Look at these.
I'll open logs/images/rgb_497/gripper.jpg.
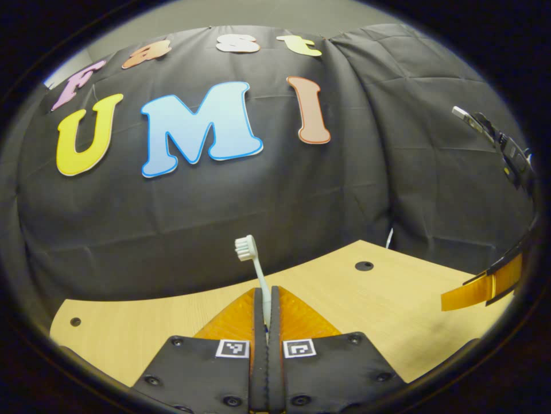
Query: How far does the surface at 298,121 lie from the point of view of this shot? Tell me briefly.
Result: I'd say 0.658 m.
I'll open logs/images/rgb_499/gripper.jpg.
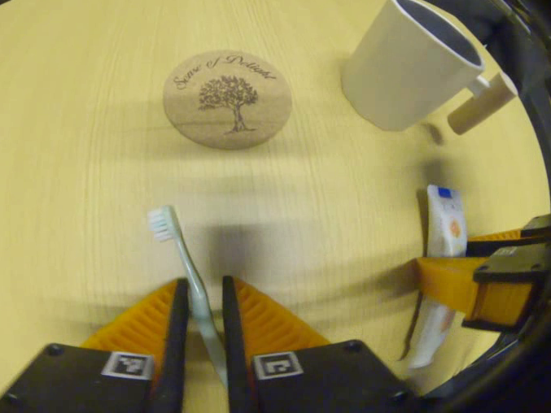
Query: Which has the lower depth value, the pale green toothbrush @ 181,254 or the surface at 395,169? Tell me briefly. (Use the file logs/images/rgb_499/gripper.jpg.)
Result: The closer one is the pale green toothbrush @ 181,254.
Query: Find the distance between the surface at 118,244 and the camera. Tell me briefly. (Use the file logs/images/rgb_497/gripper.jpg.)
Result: 0.428 m from the camera.
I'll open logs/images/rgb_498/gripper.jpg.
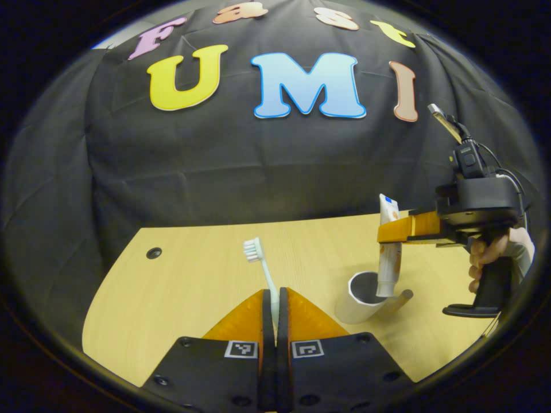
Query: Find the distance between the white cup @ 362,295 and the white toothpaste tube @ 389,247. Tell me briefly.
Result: They're about 0.187 m apart.
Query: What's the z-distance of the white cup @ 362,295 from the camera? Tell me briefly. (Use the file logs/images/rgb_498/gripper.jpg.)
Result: Roughly 0.318 m from the viewpoint.
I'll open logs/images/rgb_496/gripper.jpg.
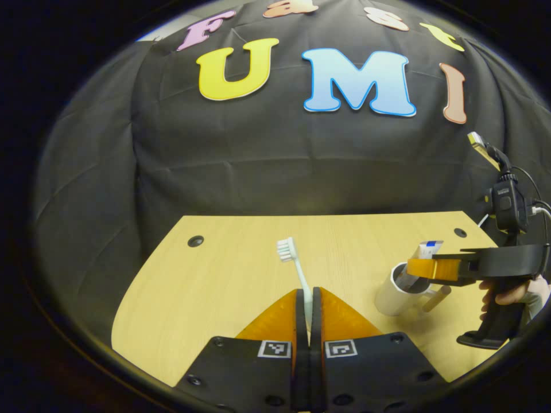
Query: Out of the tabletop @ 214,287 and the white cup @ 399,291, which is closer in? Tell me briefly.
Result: The white cup is closer to the camera.
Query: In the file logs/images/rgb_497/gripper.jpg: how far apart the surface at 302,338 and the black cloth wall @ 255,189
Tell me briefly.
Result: About 0.560 m.
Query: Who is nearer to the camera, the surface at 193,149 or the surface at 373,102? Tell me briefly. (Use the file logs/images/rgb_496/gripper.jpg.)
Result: The surface at 373,102 is closer.
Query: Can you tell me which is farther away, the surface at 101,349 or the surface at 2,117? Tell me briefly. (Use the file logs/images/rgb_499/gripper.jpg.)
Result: Probably the surface at 2,117.
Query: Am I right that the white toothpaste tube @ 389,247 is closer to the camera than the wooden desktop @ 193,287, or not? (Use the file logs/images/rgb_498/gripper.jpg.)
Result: Yes.
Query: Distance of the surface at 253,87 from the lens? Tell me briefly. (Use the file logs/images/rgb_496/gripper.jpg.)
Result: Close to 0.533 m.
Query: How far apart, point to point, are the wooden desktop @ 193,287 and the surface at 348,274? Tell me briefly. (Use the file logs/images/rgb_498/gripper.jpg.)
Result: Looks like 0.387 m.
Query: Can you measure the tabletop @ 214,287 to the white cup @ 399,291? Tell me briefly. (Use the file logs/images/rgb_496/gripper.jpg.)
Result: My estimate is 0.399 m.
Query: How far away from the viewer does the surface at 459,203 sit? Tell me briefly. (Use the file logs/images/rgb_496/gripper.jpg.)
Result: The surface at 459,203 sits about 0.588 m away.
